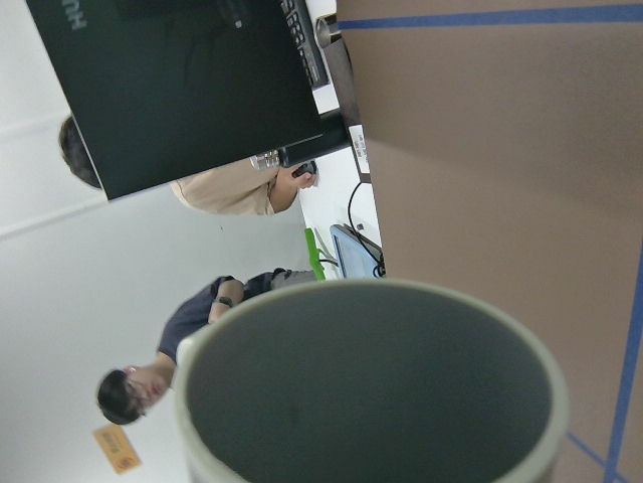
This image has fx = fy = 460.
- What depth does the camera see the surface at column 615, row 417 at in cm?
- 38.6 cm
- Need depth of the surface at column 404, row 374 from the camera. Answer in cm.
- 14.5 cm
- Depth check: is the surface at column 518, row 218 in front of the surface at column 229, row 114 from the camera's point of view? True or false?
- true
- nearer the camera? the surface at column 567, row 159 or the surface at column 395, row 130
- the surface at column 567, row 159
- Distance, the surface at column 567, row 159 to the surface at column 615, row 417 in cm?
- 21.9 cm
